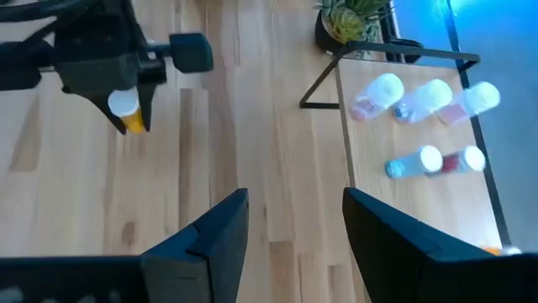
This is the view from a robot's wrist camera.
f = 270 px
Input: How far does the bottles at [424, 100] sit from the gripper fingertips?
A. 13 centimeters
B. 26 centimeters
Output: B.
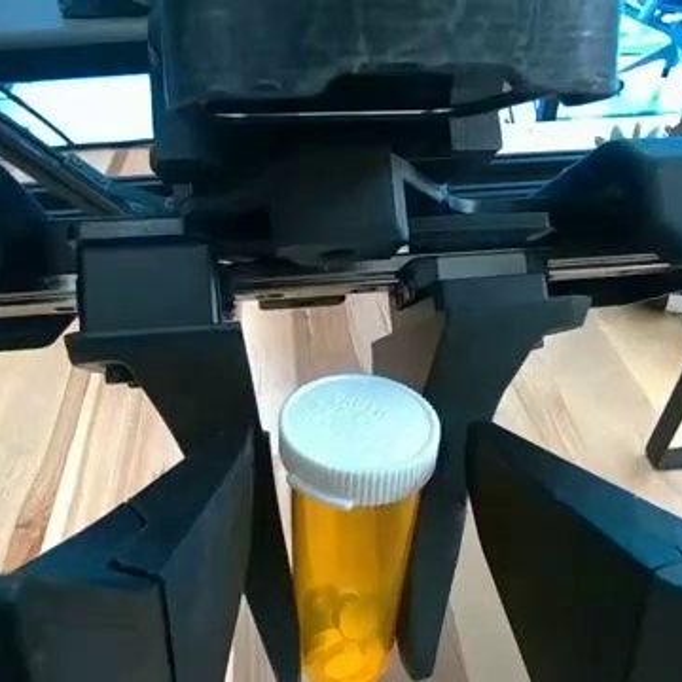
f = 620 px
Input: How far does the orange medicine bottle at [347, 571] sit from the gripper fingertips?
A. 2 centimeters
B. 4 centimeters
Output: A.
